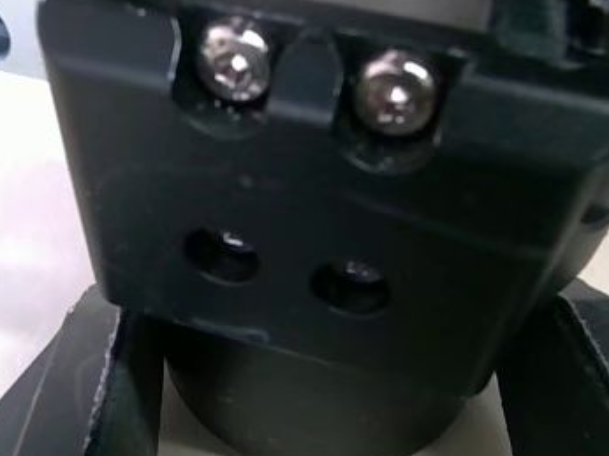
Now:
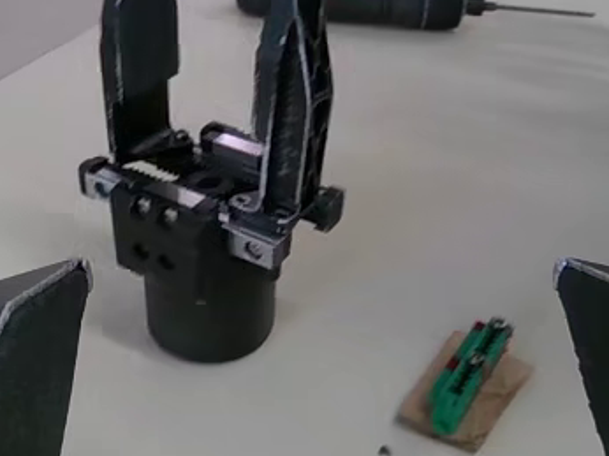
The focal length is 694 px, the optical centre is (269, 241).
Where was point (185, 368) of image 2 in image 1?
out of view
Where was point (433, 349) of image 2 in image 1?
out of view
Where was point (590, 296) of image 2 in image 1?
on the gripper
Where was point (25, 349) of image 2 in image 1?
on the gripper
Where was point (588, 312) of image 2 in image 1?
on the gripper
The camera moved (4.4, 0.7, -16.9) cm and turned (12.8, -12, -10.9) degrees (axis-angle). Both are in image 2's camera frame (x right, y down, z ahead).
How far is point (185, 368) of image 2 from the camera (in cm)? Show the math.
Match in image 1: out of view, so can't triangulate
Depth by eye ≈ 24.6 cm
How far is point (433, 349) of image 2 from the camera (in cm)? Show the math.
Match in image 1: out of view, so can't triangulate
Depth by eye ≈ 25.7 cm
